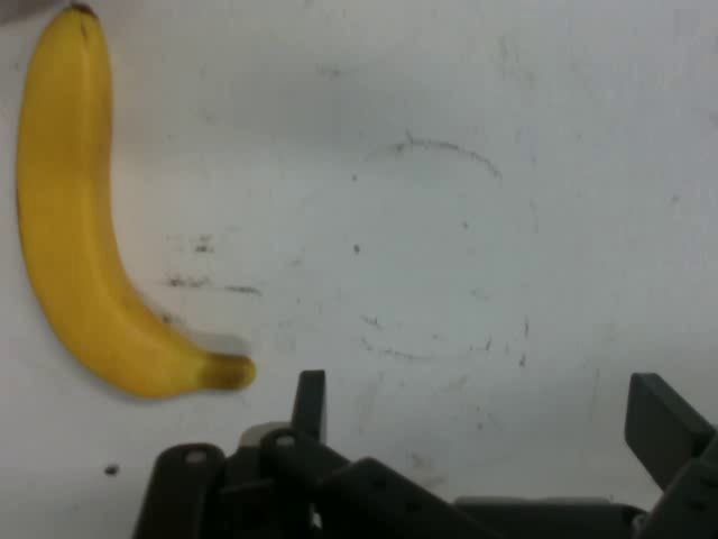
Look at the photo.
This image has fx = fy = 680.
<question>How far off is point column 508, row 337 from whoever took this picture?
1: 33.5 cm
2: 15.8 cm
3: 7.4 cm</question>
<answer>1</answer>
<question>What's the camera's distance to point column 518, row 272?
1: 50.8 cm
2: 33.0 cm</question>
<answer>2</answer>
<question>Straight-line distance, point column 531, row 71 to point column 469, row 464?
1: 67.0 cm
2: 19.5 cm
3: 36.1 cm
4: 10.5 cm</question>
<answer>2</answer>
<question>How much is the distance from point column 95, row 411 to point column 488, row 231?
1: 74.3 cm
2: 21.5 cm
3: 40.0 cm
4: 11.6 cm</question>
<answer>2</answer>
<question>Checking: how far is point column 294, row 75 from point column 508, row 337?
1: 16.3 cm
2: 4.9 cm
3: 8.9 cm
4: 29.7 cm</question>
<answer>1</answer>
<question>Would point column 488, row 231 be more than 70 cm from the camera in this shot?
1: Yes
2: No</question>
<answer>2</answer>
